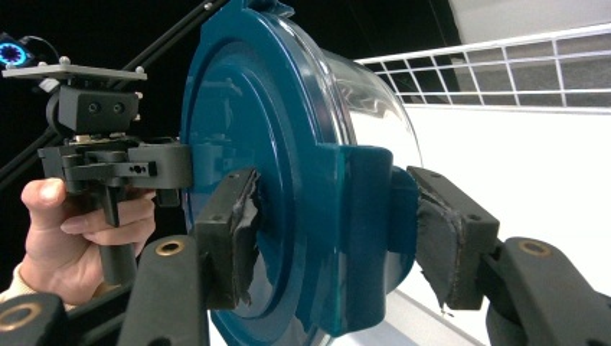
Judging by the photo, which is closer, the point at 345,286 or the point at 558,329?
the point at 558,329

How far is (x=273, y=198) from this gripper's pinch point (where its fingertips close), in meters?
0.027

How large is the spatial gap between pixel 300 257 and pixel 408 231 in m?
0.030

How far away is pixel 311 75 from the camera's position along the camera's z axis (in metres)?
0.084

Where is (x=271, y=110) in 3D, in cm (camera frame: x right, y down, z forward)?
(-1.0, -1.9, 9.4)

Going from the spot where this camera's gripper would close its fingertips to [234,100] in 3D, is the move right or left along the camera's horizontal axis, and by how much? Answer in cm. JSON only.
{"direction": "left", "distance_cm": 3.7}

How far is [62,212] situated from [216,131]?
0.154 meters

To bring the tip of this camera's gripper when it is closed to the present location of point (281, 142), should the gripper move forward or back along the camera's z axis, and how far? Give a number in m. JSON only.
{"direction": "back", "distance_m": 0.022}

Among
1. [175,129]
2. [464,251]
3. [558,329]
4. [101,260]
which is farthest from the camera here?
[175,129]

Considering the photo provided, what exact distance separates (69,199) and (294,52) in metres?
0.223

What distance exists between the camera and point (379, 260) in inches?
3.06

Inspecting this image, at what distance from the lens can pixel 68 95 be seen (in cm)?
21.8

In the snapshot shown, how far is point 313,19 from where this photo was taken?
1169mm

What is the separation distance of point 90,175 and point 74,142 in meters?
0.078

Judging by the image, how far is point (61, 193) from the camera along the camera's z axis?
20.2cm

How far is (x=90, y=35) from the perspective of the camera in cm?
85.3

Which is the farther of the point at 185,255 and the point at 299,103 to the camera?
the point at 299,103

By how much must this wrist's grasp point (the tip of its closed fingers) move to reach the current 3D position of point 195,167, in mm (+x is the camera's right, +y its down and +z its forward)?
(-76, -9, 79)

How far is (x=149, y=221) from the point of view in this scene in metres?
0.268

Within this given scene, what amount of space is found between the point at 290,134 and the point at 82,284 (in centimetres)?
28.0

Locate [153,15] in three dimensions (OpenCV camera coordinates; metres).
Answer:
(-0.444, -0.462, 0.911)

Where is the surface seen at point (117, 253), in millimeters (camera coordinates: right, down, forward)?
(-151, 65, 251)

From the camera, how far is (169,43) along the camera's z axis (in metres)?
0.931

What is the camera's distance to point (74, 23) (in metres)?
0.829

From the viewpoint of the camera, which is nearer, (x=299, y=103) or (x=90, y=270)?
(x=299, y=103)

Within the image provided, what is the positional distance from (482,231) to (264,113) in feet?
0.215

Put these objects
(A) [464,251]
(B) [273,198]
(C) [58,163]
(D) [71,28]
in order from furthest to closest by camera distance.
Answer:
(D) [71,28], (C) [58,163], (B) [273,198], (A) [464,251]
